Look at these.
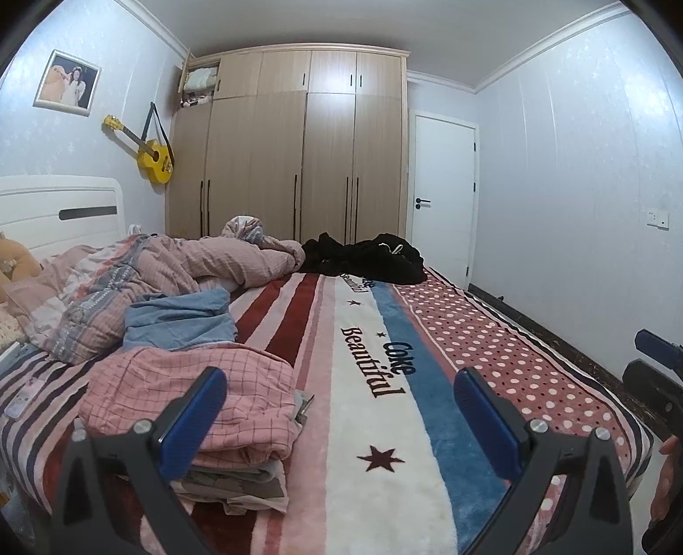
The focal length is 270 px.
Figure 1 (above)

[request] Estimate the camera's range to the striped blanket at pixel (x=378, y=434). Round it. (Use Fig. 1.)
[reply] 1 ft or so.
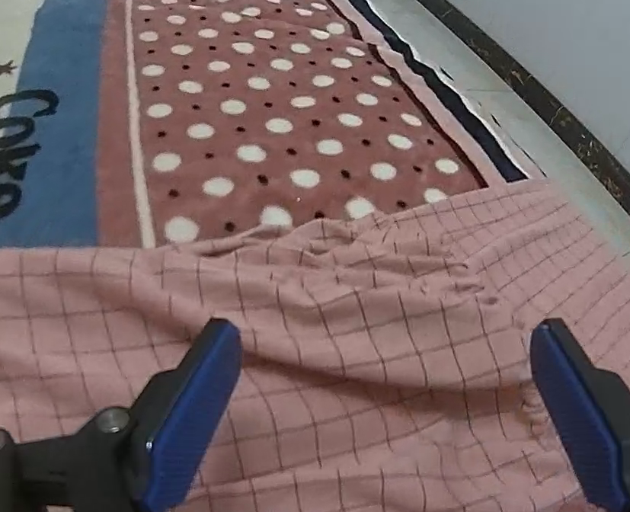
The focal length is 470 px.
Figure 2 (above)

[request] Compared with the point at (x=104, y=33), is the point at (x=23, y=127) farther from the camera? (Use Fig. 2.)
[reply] nope
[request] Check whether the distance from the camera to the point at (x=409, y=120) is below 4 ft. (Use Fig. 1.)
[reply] nope
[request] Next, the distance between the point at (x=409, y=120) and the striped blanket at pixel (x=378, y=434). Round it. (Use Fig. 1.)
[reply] It comes to 10 ft.
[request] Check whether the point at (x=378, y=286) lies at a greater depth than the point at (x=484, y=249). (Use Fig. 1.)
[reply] nope
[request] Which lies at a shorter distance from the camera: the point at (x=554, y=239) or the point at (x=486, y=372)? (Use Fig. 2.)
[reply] The point at (x=486, y=372) sits closer.
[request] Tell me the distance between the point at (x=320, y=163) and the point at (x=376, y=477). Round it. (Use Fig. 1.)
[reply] Around 7 ft.
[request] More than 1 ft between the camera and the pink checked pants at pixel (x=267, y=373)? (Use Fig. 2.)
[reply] nope
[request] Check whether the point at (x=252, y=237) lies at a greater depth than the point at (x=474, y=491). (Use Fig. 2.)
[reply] yep
